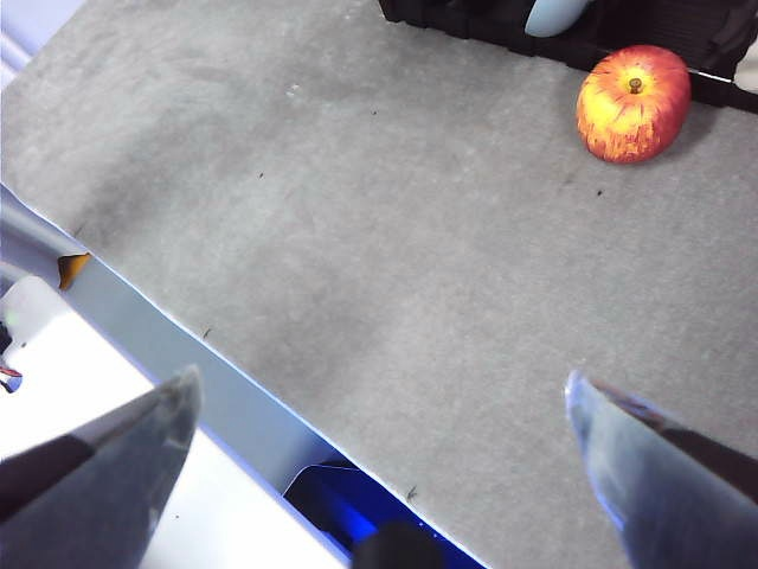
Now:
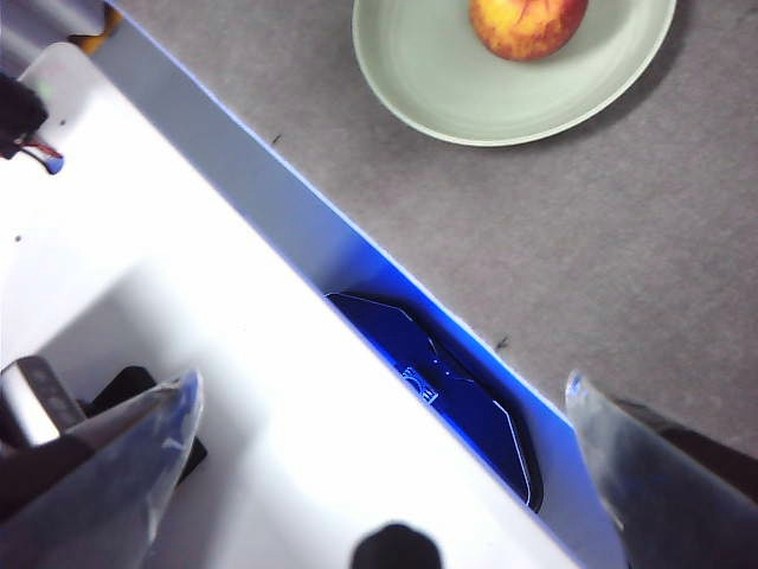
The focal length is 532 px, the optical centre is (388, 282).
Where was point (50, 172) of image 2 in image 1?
[9, 391]
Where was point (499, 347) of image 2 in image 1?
[409, 497]
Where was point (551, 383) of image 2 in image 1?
[459, 526]
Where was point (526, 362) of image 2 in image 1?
[435, 507]
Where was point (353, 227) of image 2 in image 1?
[277, 401]
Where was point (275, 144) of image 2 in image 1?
[206, 336]
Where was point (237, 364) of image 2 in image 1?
[173, 553]
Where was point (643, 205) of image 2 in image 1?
[511, 347]
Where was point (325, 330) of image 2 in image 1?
[252, 504]
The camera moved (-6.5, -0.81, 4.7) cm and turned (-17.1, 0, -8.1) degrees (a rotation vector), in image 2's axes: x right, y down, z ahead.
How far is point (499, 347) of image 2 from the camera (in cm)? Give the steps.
Same point in image 1: (409, 497)
Lens distortion: small
Without the rotation = (409, 497) rotated by (17.1, 0, 8.1) degrees = (390, 329)
Parallax in x = 390 − 499 = -109 px
Pixels from centre = 390 − 388 = 2 px
Depth = (focal length × move right − pixels from centre × move ahead) / parallax = (532 × (-6.5) − 2 × 4.7) / (-109) = (-3458 − 9.4) / (-109) = -3467.4 / (-109) = 31.8 cm
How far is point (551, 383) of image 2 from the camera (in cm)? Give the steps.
Same point in image 1: (459, 526)
Lens distortion: small
Without the rotation = (459, 526) rotated by (17.1, 0, 8.1) degrees = (431, 360)
Parallax in x = 431 − 551 = -120 px
Pixels from centre = 431 − 388 = 43 px
Depth = (focal length × move right − pixels from centre × move ahead) / parallax = (532 × (-6.5) − 43 × 4.7) / (-120) = (-3458 − 202.1) / (-120) = -3660.1 / (-120) = 30.5 cm
